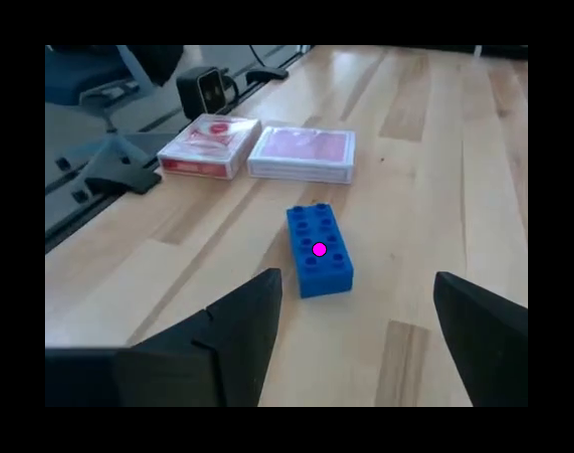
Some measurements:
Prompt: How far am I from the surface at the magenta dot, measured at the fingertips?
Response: 9.4 cm.

